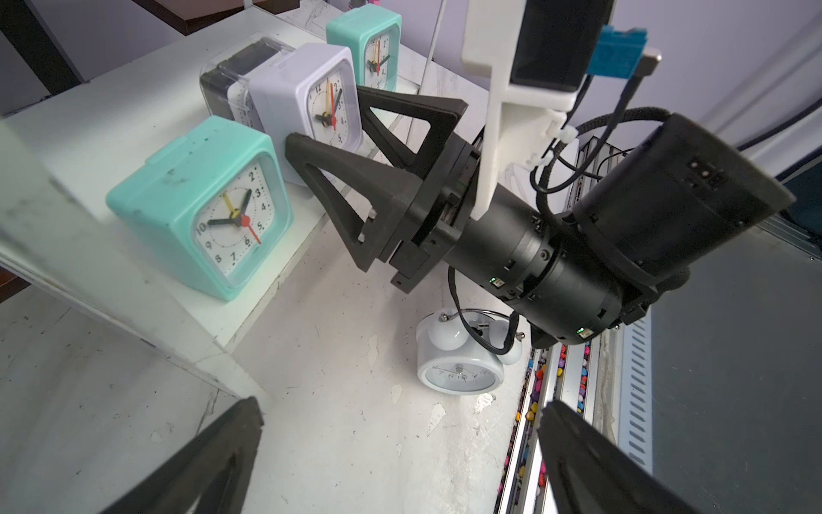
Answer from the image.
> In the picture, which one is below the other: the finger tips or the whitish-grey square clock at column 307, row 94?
The finger tips.
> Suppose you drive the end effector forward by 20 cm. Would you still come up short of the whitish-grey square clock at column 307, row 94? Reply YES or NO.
NO.
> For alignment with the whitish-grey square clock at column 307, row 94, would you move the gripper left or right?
Left.
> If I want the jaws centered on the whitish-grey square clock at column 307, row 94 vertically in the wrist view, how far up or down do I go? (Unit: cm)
8.9 cm up.
